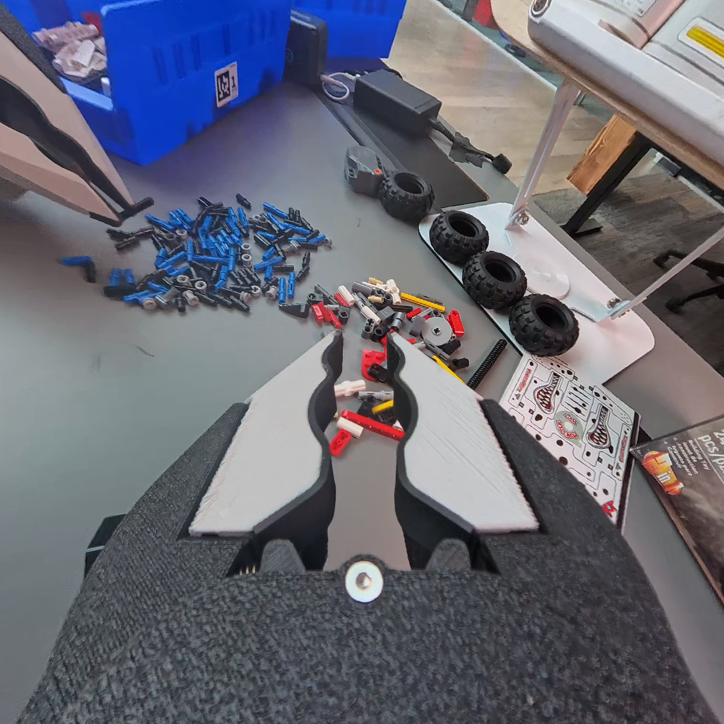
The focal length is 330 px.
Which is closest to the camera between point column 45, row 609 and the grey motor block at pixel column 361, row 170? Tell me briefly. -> Should be point column 45, row 609.
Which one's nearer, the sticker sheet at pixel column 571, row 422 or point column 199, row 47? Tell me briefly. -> Looks like the sticker sheet at pixel column 571, row 422.
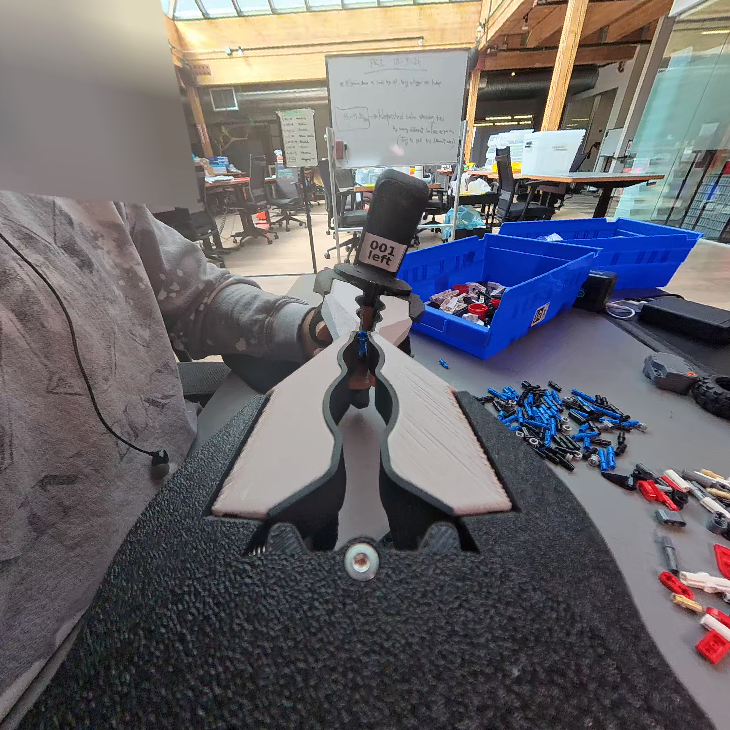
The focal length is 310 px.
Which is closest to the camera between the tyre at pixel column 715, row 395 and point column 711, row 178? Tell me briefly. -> Should be the tyre at pixel column 715, row 395.
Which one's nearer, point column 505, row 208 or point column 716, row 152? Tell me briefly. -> Looks like point column 505, row 208.
